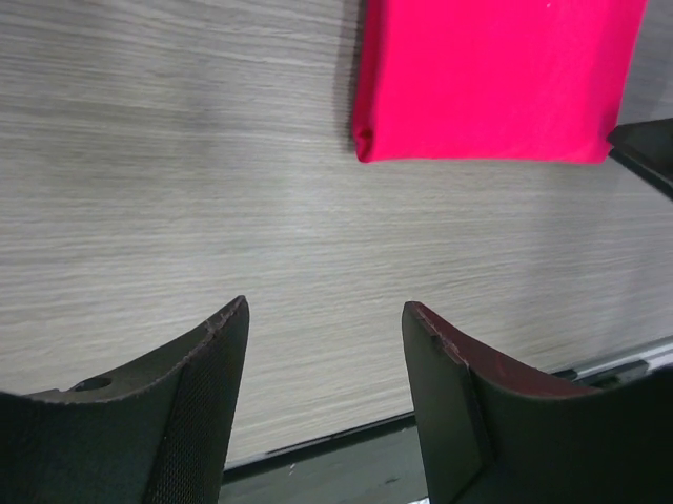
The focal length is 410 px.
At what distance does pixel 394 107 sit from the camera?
21.0cm

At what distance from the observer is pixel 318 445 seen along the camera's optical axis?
32.5cm

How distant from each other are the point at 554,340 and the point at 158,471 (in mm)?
446

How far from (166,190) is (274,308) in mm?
95

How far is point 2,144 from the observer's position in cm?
16.3

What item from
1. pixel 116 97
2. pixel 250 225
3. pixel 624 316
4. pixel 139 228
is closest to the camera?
pixel 116 97

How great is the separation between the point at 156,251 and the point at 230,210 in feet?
0.140

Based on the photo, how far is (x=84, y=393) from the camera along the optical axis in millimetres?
64

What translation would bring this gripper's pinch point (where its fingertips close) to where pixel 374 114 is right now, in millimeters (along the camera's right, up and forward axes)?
(22, 89, 58)

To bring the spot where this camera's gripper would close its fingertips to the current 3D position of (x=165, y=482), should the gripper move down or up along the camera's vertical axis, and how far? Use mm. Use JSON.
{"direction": "down", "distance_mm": 23}

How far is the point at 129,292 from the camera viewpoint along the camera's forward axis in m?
0.209

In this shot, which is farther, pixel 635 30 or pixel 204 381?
pixel 635 30

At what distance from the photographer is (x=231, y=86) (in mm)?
194

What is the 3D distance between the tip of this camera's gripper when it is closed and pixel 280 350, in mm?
131

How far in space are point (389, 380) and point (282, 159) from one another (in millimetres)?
202

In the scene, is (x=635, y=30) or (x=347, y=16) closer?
(x=347, y=16)

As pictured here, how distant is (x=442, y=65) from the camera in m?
0.213

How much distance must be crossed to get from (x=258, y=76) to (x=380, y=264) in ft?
0.459

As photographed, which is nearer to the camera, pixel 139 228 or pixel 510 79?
pixel 139 228

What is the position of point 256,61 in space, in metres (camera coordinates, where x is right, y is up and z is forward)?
(-0.039, 0.091, 0.194)

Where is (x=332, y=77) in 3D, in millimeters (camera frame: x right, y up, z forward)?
(-2, 92, 214)

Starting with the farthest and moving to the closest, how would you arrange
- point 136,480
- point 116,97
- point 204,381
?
point 116,97, point 204,381, point 136,480

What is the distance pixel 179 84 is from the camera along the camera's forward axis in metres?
0.184

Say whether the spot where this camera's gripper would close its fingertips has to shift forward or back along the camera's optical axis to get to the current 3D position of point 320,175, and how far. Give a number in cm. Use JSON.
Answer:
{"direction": "forward", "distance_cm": 8.3}

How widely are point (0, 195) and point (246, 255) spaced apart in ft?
0.365

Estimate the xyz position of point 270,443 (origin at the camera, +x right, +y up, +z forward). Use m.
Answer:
(-0.048, -0.137, 0.297)

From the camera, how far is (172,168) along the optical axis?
0.643 feet
